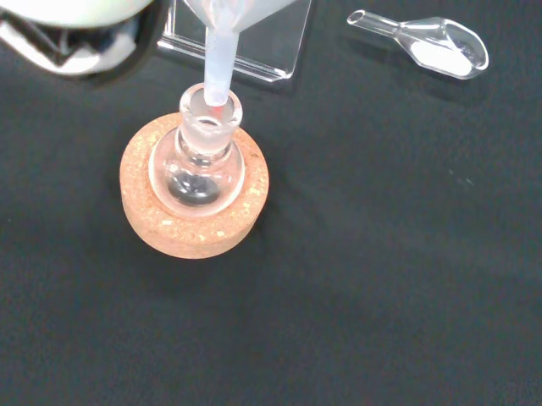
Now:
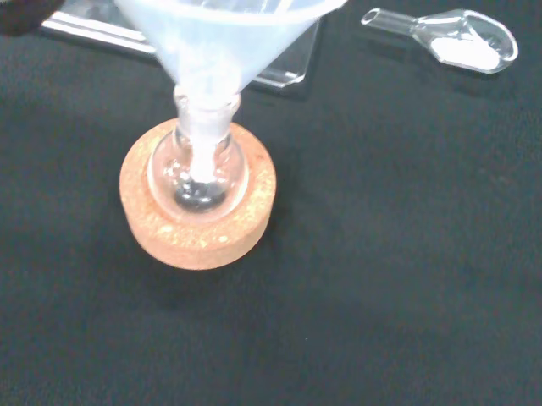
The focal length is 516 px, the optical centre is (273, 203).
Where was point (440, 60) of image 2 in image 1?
[419, 63]
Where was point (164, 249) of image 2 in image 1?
[163, 241]
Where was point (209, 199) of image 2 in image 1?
[207, 195]
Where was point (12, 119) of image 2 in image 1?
[5, 103]
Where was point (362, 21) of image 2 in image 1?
[348, 21]
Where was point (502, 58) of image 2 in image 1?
[474, 66]
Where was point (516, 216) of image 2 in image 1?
[478, 216]
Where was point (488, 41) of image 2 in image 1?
[462, 49]
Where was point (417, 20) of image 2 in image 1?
[399, 24]
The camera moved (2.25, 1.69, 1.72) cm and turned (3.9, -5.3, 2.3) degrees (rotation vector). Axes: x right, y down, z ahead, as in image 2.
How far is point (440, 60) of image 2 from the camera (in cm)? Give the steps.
In image 1: (419, 63)
Lens distortion: small
With the camera's turn undone = (419, 63) rotated by (-3.9, 5.3, -2.3) degrees = (464, 90)
Disparity in y = 90 − 60 = 30 px
Pixels from centre = 90 − 203 = -113 px
Depth = (focal length × move down − pixels from centre × move ahead) / disparity = (516 × 1.69 − (-113) × 1.72) / 30 = (872.04 − (-194.36)) / 30 = 1066.4 / 30 = 35.5 cm
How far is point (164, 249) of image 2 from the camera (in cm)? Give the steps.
In image 1: (163, 241)
Lens distortion: small
With the camera's turn undone = (163, 241) rotated by (-3.9, 5.3, -2.3) degrees = (214, 279)
Disparity in x = 214 − 164 = 50 px
Pixels from centre = 214 − 273 = -59 px
Depth = (focal length × move right − pixels from centre × move ahead) / disparity = (516 × 2.25 − (-59) × 1.72) / 50 = (1161 − (-101.48)) / 50 = 1262.48 / 50 = 25.2 cm
